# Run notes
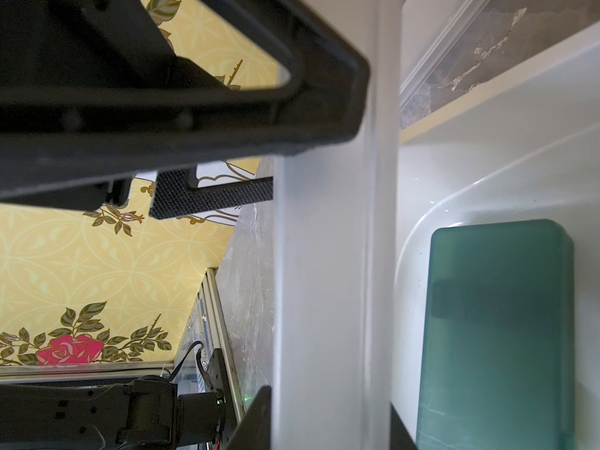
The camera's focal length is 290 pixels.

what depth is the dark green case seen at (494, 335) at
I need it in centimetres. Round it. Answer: Approx. 14 cm
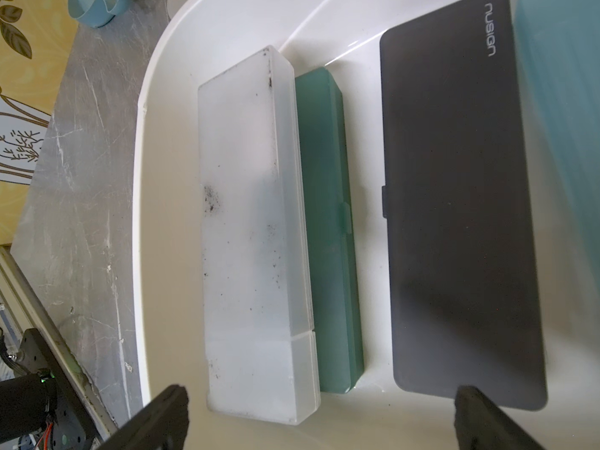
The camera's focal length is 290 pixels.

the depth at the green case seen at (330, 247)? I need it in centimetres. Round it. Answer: Approx. 18 cm
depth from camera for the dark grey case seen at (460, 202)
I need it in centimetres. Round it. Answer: Approx. 15 cm
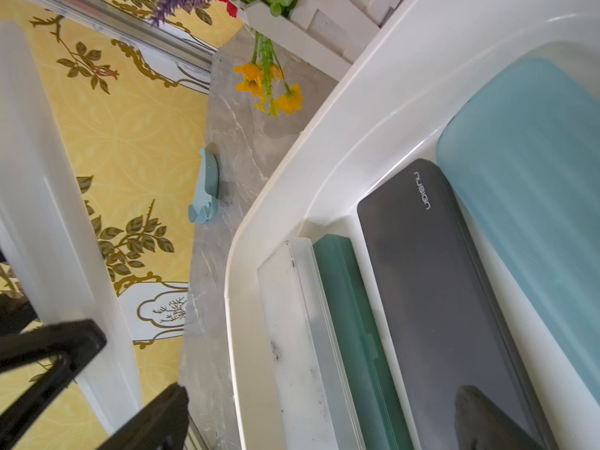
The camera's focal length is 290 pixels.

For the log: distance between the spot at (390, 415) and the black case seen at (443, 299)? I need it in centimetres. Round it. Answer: Approx. 10 cm
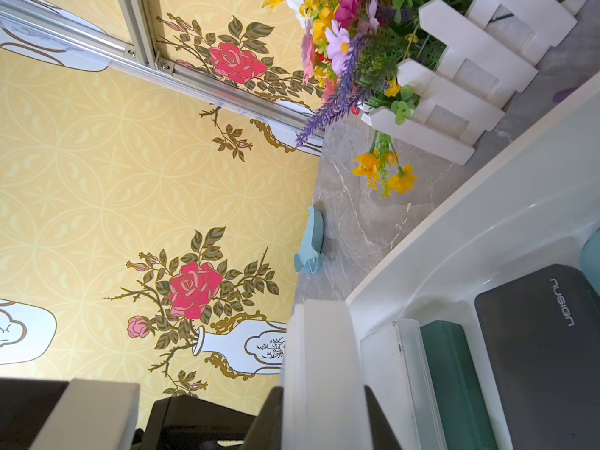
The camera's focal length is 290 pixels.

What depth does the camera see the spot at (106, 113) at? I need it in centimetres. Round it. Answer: Approx. 66 cm
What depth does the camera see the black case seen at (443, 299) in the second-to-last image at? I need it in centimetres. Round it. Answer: Approx. 17 cm
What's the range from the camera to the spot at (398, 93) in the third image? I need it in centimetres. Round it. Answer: Approx. 20 cm
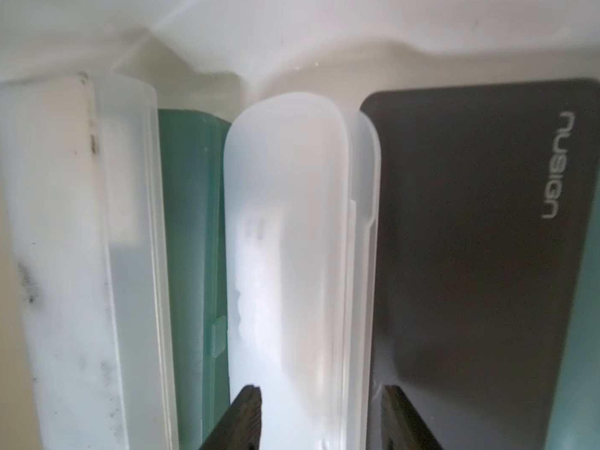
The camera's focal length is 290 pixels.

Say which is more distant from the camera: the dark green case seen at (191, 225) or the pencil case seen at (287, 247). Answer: The dark green case
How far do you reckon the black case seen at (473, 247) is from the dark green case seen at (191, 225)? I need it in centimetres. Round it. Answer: Approx. 12 cm
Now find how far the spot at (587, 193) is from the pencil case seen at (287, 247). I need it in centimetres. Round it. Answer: Approx. 10 cm
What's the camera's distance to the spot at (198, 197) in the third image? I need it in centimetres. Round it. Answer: Approx. 65 cm
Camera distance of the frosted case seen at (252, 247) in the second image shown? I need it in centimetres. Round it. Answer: Approx. 18 cm
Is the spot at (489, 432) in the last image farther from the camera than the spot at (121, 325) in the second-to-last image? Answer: No
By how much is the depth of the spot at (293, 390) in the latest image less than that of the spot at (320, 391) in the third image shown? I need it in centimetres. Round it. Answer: 9 cm
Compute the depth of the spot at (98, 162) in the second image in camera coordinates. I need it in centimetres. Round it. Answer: Approx. 39 cm
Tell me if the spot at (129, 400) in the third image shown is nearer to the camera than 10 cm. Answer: No
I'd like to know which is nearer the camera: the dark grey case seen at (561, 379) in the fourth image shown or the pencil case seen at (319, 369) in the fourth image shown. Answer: The pencil case
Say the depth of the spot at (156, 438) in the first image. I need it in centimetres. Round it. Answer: Approx. 35 cm
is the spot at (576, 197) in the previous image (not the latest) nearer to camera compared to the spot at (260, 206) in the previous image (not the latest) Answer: Yes
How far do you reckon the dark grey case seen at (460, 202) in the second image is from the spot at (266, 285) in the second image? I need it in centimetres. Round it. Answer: Approx. 12 cm
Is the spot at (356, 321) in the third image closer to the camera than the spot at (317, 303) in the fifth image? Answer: No
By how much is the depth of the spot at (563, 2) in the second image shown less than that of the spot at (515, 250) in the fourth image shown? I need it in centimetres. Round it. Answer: 7 cm
